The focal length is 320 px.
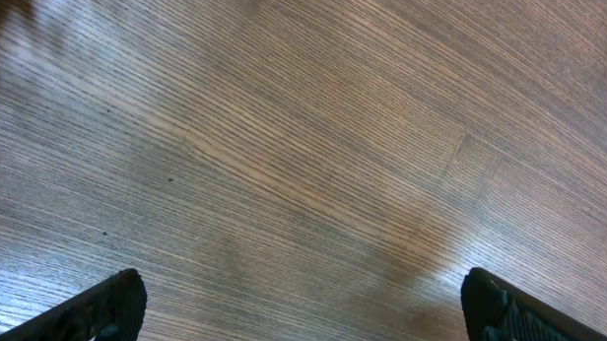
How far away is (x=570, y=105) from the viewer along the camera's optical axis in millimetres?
249

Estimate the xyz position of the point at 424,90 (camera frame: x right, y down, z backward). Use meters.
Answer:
(0.082, -0.055, -0.218)

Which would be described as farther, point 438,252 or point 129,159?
point 438,252

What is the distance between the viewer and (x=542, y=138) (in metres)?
0.245

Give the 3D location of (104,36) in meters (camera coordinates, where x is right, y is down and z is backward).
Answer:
(-0.107, -0.072, -0.172)

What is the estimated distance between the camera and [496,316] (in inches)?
3.09

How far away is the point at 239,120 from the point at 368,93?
0.084m

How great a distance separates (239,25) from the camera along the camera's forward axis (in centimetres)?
18.7

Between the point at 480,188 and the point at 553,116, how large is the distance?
0.085 m

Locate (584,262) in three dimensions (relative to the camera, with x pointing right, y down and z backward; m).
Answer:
(0.237, 0.078, -0.264)

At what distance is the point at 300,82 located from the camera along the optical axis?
0.198 metres

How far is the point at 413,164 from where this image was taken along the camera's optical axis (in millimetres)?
220

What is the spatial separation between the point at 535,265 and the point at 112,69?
328mm

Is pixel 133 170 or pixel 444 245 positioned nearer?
pixel 133 170

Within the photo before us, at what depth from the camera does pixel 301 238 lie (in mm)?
205

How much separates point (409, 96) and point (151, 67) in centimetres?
16.1

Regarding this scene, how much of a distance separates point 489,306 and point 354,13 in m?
0.182

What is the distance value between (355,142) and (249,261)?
101mm

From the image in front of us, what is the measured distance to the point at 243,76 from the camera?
190mm

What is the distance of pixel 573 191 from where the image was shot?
0.256 metres

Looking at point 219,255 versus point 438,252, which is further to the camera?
point 438,252
